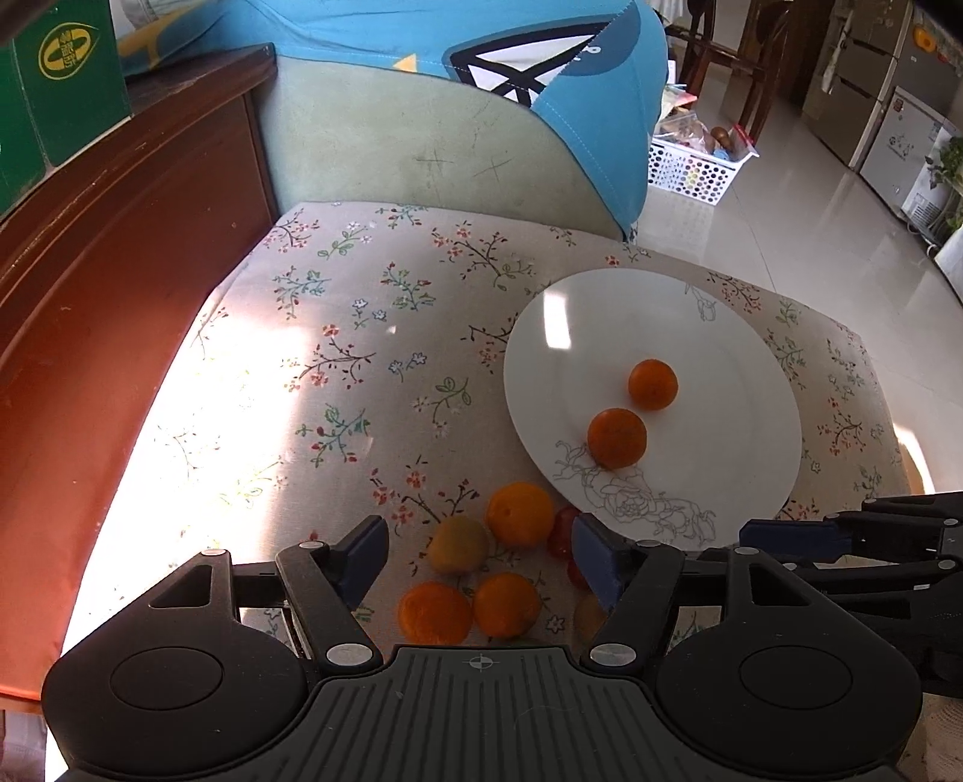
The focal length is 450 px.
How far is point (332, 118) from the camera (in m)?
0.287
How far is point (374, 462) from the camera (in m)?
0.238
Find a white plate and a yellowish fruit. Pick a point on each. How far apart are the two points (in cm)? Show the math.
White plate: at (722, 373), depth ≈ 28.0 cm
Yellowish fruit: at (458, 546), depth ≈ 19.9 cm
Offset across the image ≈ 19.8 cm
Depth offset = 28.0 - 19.9 = 8.1 cm
Distance = sqrt(offset across the image^2 + depth offset^2) = sqrt(19.8^2 + 8.1^2) = 21.4 cm
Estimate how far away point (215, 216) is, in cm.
26.9
